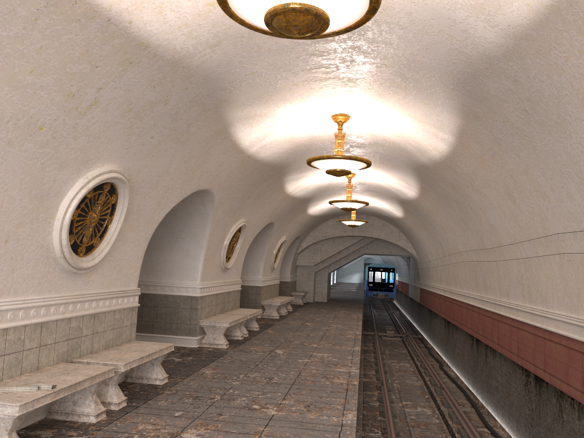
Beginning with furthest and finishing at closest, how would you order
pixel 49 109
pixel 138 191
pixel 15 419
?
pixel 138 191
pixel 49 109
pixel 15 419

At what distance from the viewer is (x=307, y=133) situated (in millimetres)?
8684

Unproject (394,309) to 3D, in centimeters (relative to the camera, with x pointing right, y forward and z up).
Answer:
(706, 3468, -624)

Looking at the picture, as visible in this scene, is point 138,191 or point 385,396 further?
point 385,396

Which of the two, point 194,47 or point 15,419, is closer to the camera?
point 15,419

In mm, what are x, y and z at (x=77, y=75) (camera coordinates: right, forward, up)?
(-1780, 4192, 1189)

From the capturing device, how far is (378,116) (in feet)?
25.1

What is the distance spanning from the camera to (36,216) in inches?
186

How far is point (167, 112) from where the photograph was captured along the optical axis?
18.6ft

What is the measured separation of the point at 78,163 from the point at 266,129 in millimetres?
3461

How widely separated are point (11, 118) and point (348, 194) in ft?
30.6

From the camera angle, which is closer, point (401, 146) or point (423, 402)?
point (401, 146)

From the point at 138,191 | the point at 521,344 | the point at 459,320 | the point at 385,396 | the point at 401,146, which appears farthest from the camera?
the point at 459,320

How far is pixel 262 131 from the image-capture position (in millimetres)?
7858

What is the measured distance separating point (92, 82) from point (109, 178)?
1.28m

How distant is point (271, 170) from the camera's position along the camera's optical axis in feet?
33.5

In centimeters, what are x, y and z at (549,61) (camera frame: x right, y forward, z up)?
(205, 403, 125)

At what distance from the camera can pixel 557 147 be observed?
4942 millimetres

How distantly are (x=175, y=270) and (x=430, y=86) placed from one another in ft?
20.3

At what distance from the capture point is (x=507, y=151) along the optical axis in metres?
6.06

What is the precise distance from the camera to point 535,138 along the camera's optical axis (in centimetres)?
522

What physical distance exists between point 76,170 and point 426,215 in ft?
34.4

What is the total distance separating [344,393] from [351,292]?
28.4m
